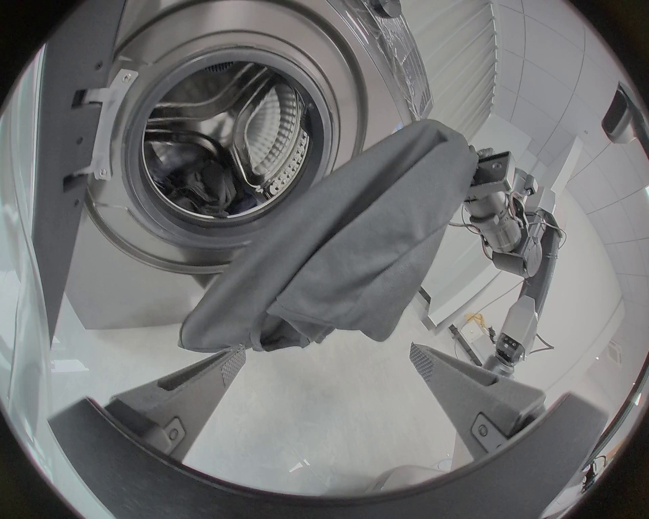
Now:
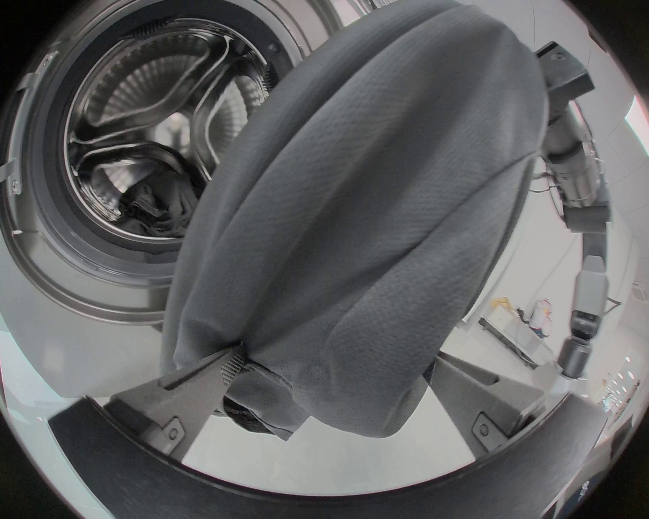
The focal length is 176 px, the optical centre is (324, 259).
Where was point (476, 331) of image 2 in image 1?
[445, 337]
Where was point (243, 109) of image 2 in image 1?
[277, 111]
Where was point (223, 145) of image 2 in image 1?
[254, 138]
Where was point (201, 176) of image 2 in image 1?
[233, 162]
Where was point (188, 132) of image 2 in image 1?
[230, 127]
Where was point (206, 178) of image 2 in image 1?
[238, 165]
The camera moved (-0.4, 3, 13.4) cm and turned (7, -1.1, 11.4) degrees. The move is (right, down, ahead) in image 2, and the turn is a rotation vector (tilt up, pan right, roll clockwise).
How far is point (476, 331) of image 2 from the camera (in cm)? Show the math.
Same point in image 1: (445, 337)
Lens distortion: too large to triangulate
Depth ~ 142.7 cm
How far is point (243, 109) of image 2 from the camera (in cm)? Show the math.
Same point in image 1: (277, 111)
Lens distortion: too large to triangulate
Depth ~ 33.5 cm
